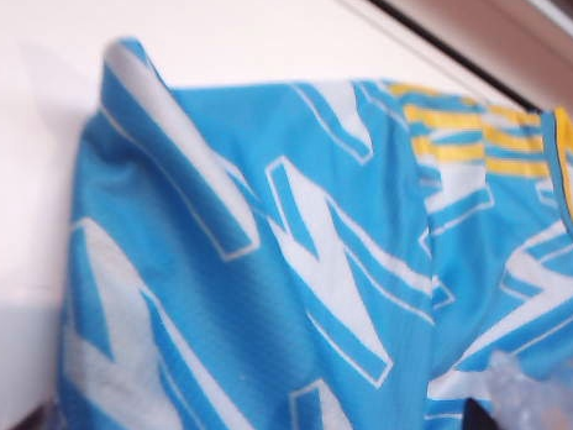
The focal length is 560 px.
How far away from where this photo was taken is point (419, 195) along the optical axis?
0.906ft

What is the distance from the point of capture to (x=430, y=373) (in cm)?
23.1

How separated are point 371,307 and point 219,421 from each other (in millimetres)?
83

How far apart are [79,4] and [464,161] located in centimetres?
21.1

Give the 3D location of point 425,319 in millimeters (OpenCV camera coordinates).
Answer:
(59, 45, 238)

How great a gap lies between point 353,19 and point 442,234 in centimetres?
13.0

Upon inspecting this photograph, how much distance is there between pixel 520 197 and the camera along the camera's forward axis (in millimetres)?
335

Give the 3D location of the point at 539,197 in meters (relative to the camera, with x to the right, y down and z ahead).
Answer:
(0.160, -0.011, 0.348)

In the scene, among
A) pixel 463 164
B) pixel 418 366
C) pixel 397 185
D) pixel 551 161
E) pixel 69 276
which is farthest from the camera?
pixel 551 161

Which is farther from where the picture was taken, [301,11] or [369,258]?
[301,11]

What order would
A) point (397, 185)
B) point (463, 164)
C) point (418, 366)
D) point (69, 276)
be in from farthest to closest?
point (463, 164), point (397, 185), point (418, 366), point (69, 276)

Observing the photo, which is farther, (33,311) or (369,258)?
(369,258)

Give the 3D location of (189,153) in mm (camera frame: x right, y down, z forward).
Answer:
(-30, -19, 174)

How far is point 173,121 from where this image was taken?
175 mm

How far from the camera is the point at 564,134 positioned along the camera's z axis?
1.307 ft

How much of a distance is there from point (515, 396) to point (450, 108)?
0.163 m

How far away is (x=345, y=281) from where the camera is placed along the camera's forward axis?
23.1cm

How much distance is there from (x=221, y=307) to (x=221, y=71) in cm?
11.0

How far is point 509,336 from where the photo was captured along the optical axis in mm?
274

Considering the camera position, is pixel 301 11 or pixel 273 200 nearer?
pixel 273 200

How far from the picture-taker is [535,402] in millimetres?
266

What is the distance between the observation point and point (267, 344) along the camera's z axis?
0.177 metres

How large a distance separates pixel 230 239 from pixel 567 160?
0.306 meters
